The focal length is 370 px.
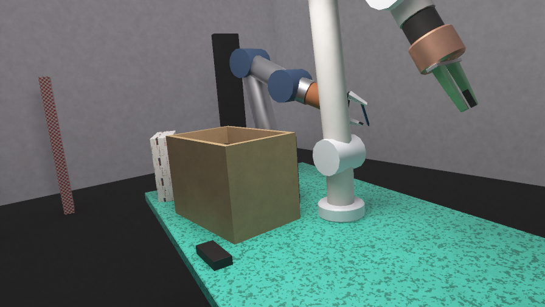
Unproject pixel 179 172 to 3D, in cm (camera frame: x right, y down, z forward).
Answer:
(-24.6, 5.0, 97.2)

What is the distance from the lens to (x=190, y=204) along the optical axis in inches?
37.51

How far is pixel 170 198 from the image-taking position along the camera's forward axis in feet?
3.764

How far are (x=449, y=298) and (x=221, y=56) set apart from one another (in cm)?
228.6

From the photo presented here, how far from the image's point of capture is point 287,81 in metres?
1.091

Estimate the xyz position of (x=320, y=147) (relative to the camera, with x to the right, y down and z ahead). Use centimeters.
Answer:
(11.5, -1.4, 88.9)

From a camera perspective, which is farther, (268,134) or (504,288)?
(268,134)

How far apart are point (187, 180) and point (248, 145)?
0.232m

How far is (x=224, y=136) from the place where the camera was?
43.35 inches

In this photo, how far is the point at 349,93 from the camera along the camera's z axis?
1.024 metres

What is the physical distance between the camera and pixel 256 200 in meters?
0.837

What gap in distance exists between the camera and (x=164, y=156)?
1120 mm

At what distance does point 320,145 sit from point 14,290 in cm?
198.5

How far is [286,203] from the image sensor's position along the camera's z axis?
89.8 centimetres

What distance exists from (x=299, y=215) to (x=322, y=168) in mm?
136

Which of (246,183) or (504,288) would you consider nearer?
(504,288)

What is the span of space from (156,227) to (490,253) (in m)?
2.392

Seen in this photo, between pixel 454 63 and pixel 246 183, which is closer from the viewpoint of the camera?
pixel 454 63

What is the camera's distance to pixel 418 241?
2.510 feet

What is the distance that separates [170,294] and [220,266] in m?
1.274

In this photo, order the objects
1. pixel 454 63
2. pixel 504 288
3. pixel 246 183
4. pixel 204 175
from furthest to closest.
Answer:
pixel 204 175
pixel 246 183
pixel 454 63
pixel 504 288

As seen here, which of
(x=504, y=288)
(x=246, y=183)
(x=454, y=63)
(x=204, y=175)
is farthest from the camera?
(x=204, y=175)

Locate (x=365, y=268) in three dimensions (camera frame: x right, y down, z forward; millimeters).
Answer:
(170, 210, 674)
